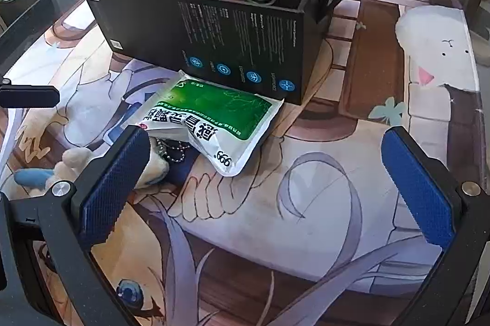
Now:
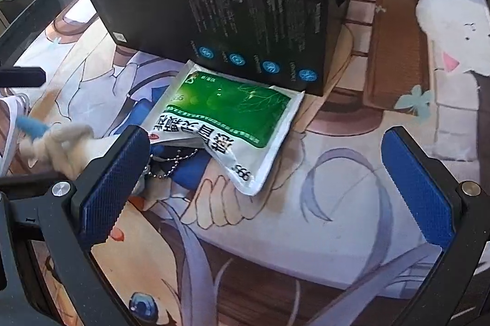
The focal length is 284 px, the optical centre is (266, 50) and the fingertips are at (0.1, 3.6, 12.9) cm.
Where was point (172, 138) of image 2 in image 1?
[160, 128]
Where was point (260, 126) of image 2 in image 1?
[243, 124]
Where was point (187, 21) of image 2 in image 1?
[179, 32]
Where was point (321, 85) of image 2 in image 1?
[300, 95]
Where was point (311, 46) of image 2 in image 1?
[289, 59]
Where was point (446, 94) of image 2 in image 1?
[419, 106]
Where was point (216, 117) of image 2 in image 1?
[203, 112]
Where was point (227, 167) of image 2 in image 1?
[209, 156]
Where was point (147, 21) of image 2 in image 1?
[143, 31]
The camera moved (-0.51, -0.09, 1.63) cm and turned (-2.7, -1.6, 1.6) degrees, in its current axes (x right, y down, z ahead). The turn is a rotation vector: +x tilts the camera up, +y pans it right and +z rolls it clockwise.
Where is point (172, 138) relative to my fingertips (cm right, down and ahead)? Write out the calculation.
Match in image 1: (160, 128)
Lens distortion: too large to triangulate
Estimated depth: about 13.5 cm
Right of the camera: about -4.8 cm
Down from the camera: about 4.5 cm
From the fingertips = (right, down, depth) - fingertips = (-4.8, 4.5, 13.5) - (0.1, 3.6, 12.9) = (-4.9, 0.9, 0.6) cm
Would closing now pinch that exact spot? maybe
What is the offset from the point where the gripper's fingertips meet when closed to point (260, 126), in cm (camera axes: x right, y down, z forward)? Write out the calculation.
Match in image 1: (243, 124)
Lens distortion: too large to triangulate
Estimated depth: about 14.2 cm
Right of the camera = (x - centre x) * depth / focal length = (260 - 266) * 14.2 / 284 = -0.3 cm
Down from the camera = (y - centre y) * depth / focal length = (126 - 50) * 14.2 / 284 = 3.8 cm
From the fingertips = (right, down, depth) - fingertips = (-0.3, 3.8, 14.2) - (0.1, 3.6, 12.9) = (-0.4, 0.2, 1.3) cm
Would closing now pinch that exact spot? maybe
